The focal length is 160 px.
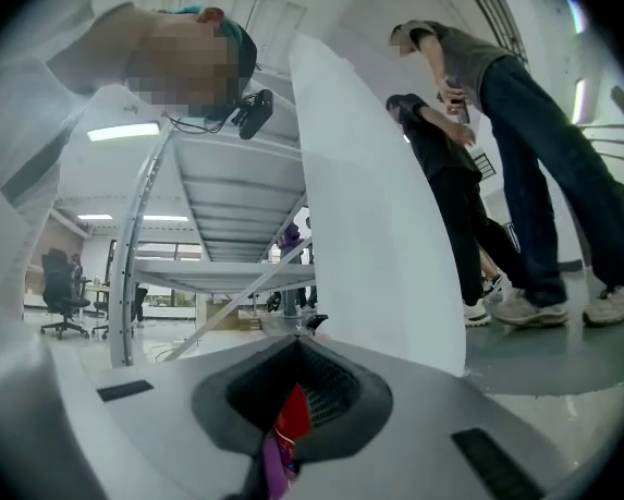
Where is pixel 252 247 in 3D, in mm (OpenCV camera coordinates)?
(-527, -20, 1388)

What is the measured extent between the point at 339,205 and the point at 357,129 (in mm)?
152

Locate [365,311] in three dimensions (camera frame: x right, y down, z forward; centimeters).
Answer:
(8.1, 9.2, 23.5)

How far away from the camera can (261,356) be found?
0.077 meters

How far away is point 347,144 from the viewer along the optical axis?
289 millimetres

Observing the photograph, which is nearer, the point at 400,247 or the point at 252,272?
the point at 400,247

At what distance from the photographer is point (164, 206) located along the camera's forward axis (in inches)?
112.49

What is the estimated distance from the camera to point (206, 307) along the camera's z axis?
169.6cm

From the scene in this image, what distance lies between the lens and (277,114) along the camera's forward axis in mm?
714

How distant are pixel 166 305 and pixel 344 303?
5.066 metres

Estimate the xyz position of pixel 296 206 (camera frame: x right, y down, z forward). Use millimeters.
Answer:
(-80, -232, 853)

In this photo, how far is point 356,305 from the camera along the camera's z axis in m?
0.253

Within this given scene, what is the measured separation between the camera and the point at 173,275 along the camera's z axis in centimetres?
38.4

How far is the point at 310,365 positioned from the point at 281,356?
0.065 feet

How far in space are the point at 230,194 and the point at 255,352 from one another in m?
0.779

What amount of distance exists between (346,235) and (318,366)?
0.230 metres

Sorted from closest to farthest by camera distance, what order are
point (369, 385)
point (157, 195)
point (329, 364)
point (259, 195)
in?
point (369, 385)
point (329, 364)
point (259, 195)
point (157, 195)

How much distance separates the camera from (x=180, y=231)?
12.518 feet

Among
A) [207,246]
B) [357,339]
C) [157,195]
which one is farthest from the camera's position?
[157,195]

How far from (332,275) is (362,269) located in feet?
0.256

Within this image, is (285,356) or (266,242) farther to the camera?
(266,242)

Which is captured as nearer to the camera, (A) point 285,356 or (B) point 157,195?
(A) point 285,356

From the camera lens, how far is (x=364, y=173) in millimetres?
253
